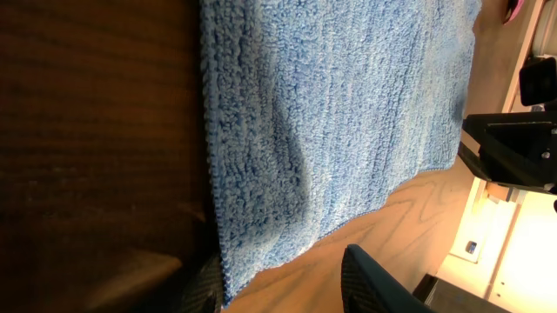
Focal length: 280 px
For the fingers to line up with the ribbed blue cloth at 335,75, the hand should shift 2.2 cm to the right.
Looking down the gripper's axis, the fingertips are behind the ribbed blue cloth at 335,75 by 4.1 cm.
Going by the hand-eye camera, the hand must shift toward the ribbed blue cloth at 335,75 up.
